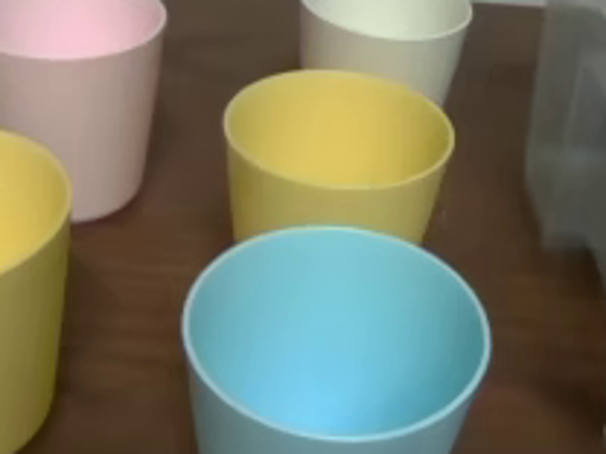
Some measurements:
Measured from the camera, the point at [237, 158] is 30.5 centimeters away.
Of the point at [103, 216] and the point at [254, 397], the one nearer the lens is the point at [254, 397].
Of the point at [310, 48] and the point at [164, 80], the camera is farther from the point at [164, 80].
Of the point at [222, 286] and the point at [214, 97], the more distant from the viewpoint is the point at [214, 97].
